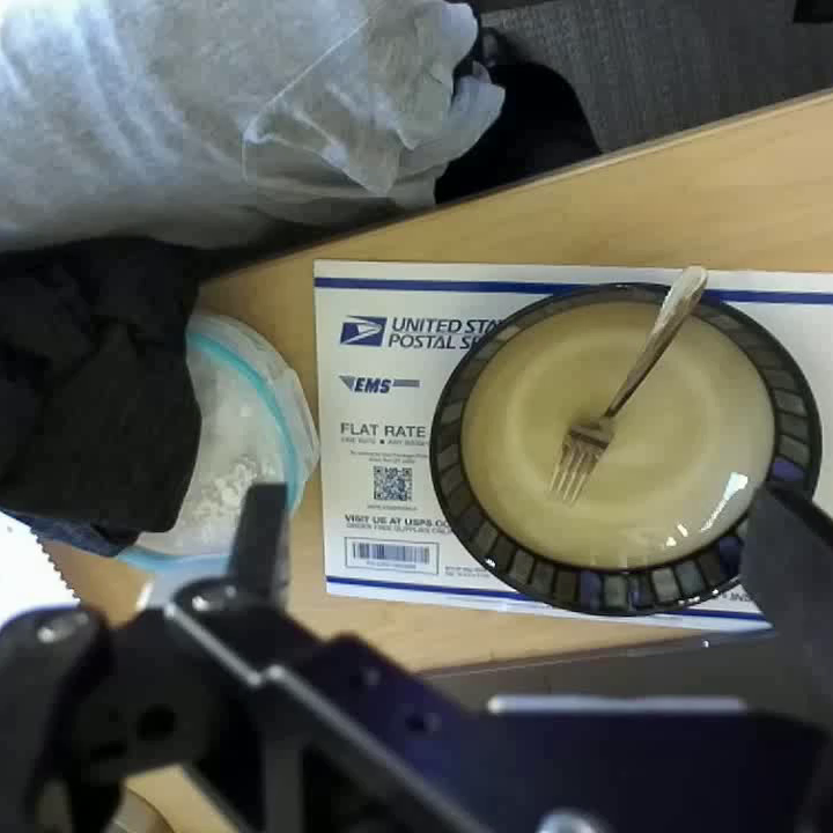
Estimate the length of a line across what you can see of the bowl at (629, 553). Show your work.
Physical size ≈ 21.1 cm
Opposite edges: (504, 582), (735, 309)
Size in the image = √((735 − 504)² + (582 − 309)²) = 358 px
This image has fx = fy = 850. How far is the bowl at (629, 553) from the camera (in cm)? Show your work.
Depth = focal length × physical size ÷ size in the image = 850 × 21.1 ÷ 358 = 50.1 cm
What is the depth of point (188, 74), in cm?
35.7
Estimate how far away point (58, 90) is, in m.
0.36
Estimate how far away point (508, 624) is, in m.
0.59
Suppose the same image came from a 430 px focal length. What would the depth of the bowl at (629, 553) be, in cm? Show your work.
Depth = focal length × physical size ÷ size in the image = 430 × 21.1 ÷ 358 = 25.3 cm
